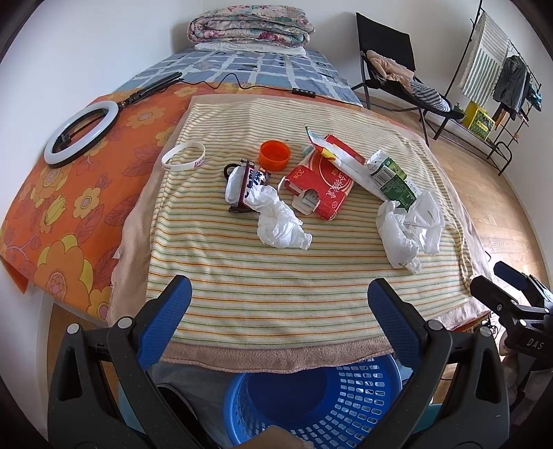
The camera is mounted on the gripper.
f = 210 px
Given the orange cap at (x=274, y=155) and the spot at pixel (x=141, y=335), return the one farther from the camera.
orange cap at (x=274, y=155)
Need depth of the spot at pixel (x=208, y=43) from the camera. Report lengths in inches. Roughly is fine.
36
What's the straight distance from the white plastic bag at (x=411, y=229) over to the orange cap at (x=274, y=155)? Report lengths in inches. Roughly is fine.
9
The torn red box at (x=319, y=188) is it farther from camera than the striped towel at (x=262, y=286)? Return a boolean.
True
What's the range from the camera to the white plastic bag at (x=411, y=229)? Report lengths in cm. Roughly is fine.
24
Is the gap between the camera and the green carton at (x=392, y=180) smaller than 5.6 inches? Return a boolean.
False
